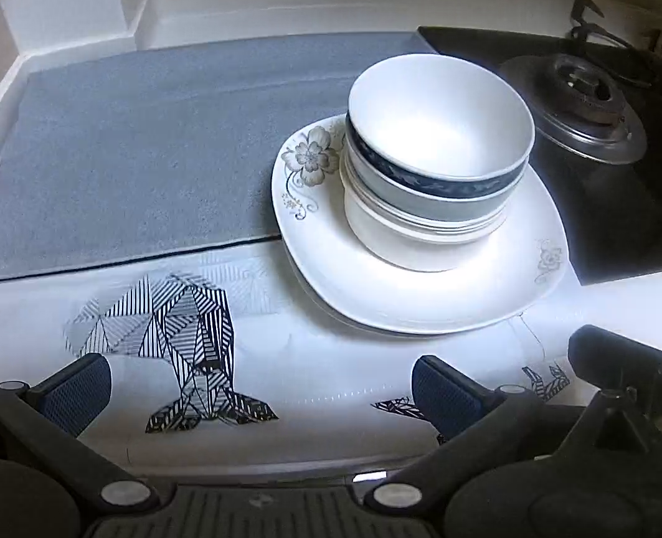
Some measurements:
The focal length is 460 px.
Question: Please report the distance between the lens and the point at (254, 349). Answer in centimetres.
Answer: I'd say 30.2 centimetres.

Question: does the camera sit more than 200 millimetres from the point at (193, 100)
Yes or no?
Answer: Yes.

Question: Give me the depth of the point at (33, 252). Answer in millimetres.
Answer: About 332 millimetres.

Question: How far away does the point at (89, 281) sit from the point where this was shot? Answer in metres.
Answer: The point at (89, 281) sits about 0.324 metres away.

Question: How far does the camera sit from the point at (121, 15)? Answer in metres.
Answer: Around 0.432 metres.

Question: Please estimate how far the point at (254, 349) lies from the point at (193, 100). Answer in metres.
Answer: My estimate is 0.286 metres.

